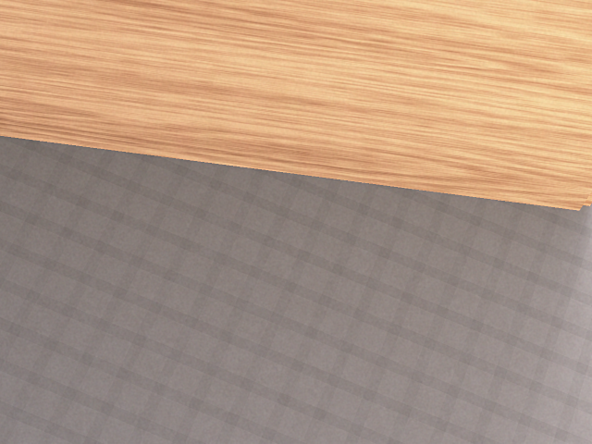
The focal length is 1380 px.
- depth reading for the spot at [326, 421]: 25.8 inches.
- depth reading for the spot at [581, 84]: 24.4 inches.
- depth reading for the spot at [586, 98]: 24.7 inches.
- depth reading for the spot at [8, 326]: 26.0 inches.
- depth reading for the spot at [83, 442]: 25.1 inches.
- depth reading for the spot at [325, 86]: 25.1 inches.
- the spot at [211, 8] depth value: 23.3 inches.
